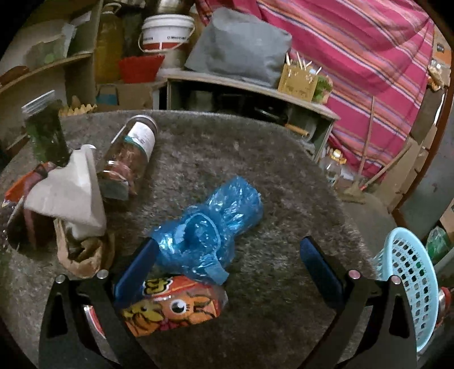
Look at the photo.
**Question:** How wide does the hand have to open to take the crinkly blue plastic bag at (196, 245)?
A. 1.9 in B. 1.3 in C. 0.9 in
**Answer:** A

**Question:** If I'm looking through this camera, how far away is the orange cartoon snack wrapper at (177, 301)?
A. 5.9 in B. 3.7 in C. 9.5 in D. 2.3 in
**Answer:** B

